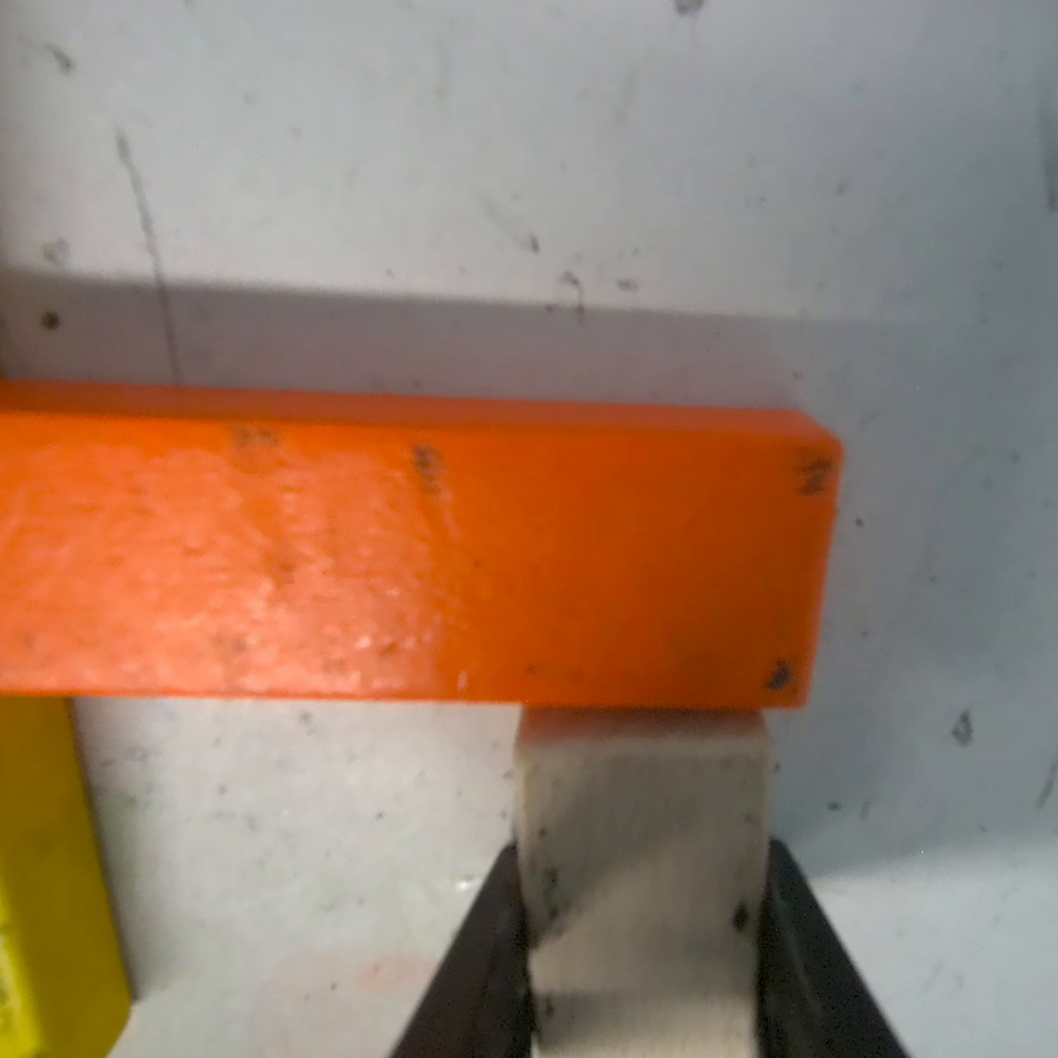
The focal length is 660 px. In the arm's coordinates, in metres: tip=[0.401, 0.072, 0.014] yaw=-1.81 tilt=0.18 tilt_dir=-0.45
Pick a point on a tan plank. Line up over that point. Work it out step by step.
Tan plank: pixel (645, 802)
Where the gripper would land: (629, 869)
Gap right in the image ~ 0.000 m
Gap up in the image ~ 0.024 m
Image right, in the arm's axes = (cos(yaw), sin(yaw)) = (cos(-1.81), sin(-1.81)) = (-0.237, -0.972)
Image up, in the arm's axes = (-sin(yaw), cos(yaw)) = (0.972, -0.237)
Move = gap right * image right + gap up * image up = 0.000 * (-0.237, -0.972) + 0.024 * (0.972, -0.237) = (0.023, -0.006) m
New position = tip + move = (0.401, 0.072) + (0.023, -0.006) = (0.424, 0.066) m
Distance to move = sqrt(0.023**2 + (-0.006)**2) = 0.024 m
Lined up to begin with (within 0.02 m)? 0.024 >= 0.02, so no
